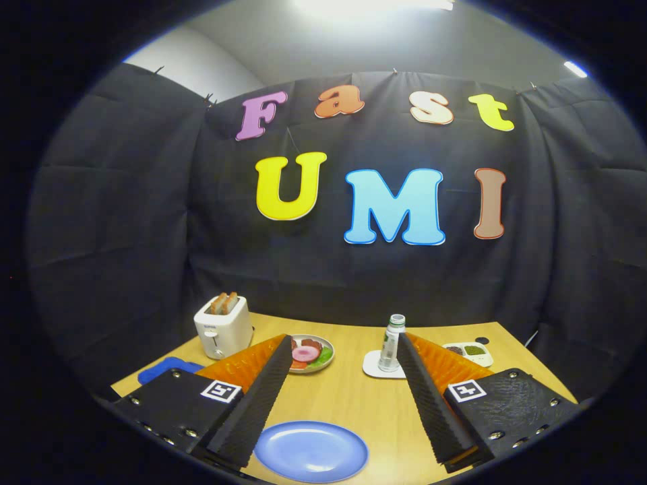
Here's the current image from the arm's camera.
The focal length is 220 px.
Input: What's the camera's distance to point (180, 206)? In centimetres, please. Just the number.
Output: 94.8
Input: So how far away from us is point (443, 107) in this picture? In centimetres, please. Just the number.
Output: 62.1
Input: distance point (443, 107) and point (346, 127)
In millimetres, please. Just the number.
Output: 415
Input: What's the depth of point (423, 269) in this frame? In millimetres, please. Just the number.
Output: 715
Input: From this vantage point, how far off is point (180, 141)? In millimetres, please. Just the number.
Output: 828
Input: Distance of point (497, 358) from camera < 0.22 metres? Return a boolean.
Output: False
